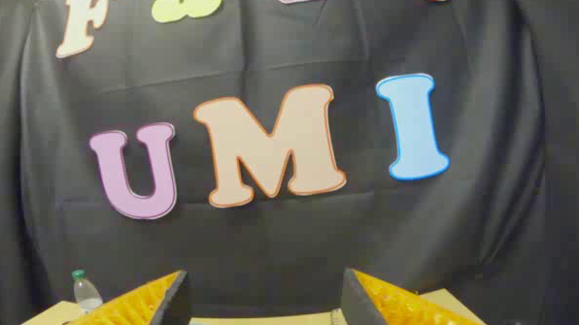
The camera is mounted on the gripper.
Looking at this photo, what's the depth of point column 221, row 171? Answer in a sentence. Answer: The range from the camera to point column 221, row 171 is 83.4 cm.
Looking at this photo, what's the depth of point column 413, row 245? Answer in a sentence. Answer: The range from the camera to point column 413, row 245 is 80.0 cm.
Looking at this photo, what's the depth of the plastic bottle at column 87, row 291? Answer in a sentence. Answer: The range from the camera to the plastic bottle at column 87, row 291 is 57.6 cm.
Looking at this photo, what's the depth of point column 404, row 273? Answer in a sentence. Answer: The range from the camera to point column 404, row 273 is 80.2 cm.
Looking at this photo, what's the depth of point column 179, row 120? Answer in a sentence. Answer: The range from the camera to point column 179, row 120 is 83.7 cm.
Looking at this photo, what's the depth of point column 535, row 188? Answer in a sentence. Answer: The range from the camera to point column 535, row 188 is 73.7 cm.
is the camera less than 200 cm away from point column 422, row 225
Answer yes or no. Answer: Yes.
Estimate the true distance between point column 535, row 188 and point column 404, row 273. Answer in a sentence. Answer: The straight-line distance between point column 535, row 188 and point column 404, row 273 is 49.0 cm.
